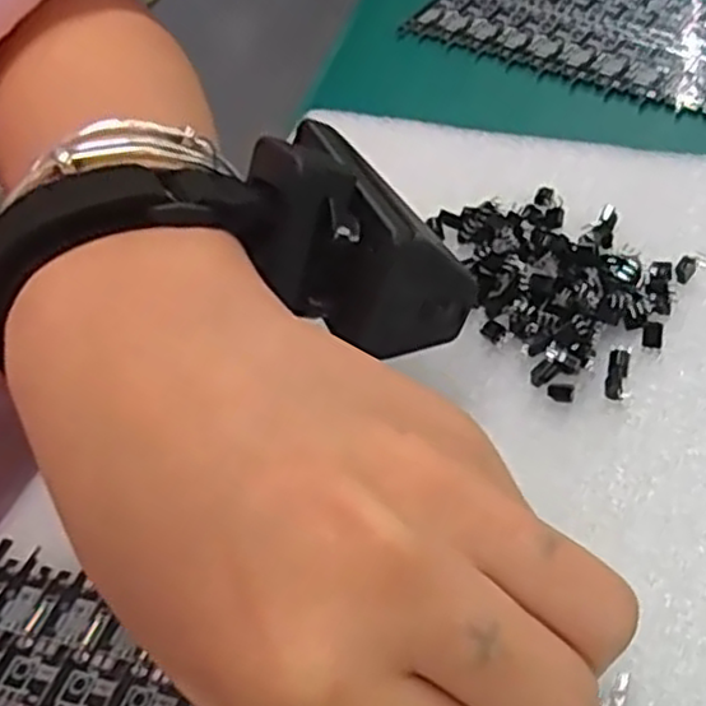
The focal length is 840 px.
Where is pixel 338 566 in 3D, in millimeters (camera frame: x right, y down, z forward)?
(-1, 30, 120)

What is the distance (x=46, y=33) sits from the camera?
26.0 centimetres

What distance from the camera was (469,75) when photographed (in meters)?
0.361

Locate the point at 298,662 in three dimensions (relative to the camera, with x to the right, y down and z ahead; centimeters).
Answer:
(-0.6, 4.2, 11.7)

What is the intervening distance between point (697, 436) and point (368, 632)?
12.6 centimetres

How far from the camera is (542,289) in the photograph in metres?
0.242

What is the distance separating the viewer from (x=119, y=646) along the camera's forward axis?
8.43 inches

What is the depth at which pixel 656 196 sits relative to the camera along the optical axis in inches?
10.44

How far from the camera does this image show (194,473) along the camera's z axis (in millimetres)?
136

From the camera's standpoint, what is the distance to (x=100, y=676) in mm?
211

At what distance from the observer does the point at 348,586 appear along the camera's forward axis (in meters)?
0.119

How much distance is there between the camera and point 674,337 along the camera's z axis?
22.8 centimetres

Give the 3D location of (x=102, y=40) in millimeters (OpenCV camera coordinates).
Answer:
(-70, -93, 271)
